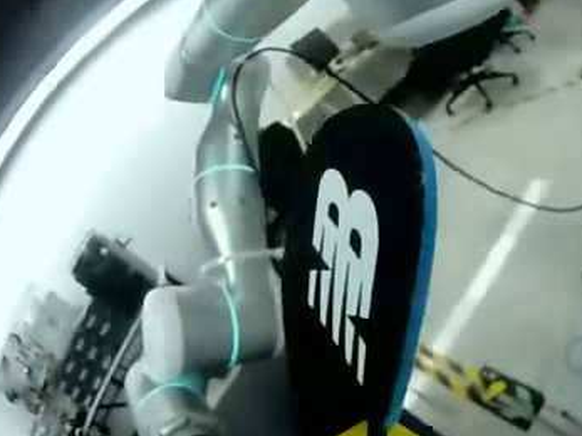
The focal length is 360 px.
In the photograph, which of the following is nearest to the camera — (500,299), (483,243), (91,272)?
(500,299)

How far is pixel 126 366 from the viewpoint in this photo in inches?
110.56

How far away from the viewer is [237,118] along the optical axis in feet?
1.60

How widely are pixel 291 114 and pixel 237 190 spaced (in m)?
2.60

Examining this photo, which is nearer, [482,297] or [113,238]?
[482,297]

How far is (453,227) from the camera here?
1.72m

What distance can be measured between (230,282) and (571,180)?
1687 mm

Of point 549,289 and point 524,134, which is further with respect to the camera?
point 524,134

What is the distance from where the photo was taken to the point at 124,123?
2.69 metres

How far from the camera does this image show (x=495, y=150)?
6.223ft

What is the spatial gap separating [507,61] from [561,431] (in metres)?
3.09

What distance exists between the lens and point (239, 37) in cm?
36.4

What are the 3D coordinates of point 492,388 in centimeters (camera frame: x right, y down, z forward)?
(68.7, 58.5, 98.1)

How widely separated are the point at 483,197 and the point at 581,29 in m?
2.45

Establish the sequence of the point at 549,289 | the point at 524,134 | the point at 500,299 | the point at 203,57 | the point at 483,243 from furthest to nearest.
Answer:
the point at 524,134
the point at 483,243
the point at 500,299
the point at 549,289
the point at 203,57

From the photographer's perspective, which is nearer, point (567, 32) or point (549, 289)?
point (549, 289)

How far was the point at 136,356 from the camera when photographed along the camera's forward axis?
9.337 ft

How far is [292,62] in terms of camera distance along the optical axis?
10.238ft

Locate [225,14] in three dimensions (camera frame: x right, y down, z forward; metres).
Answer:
(-0.081, -0.215, 0.327)

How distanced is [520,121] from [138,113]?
286.9 centimetres

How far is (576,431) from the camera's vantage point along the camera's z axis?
64.6cm

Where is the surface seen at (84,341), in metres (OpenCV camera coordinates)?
(-1.658, 0.817, 2.299)

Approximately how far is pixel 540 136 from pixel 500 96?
29.77 inches
